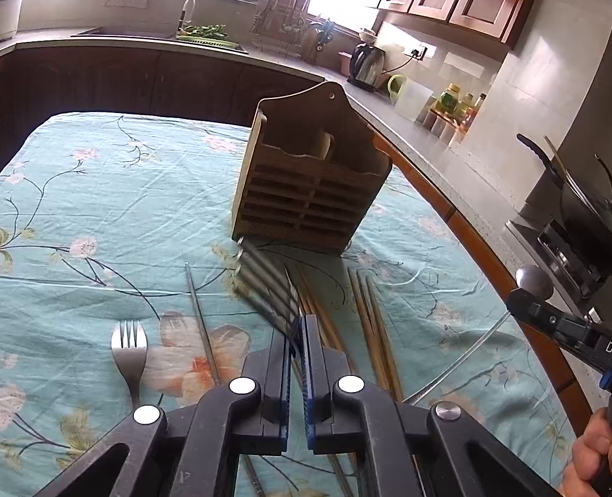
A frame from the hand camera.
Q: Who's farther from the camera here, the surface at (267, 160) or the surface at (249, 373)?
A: the surface at (267, 160)
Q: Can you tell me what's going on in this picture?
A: A black gripper holds a utensil over a kitchen table with a floral light blue cloth, where chopsticks and a fork lie near a wooden holder.
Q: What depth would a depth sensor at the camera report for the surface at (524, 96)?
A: 76.8 cm
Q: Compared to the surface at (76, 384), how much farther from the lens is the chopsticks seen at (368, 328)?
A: 15.3 cm
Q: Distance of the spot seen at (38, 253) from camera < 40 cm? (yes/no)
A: yes
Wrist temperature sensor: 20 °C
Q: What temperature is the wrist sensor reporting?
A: The wrist sensor is reporting 20 °C.
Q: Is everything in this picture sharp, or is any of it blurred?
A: Most of the scene is fairly clear, but the item between the gripper's jaws is blurred, as if moving.
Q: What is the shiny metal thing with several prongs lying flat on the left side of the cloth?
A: A fork
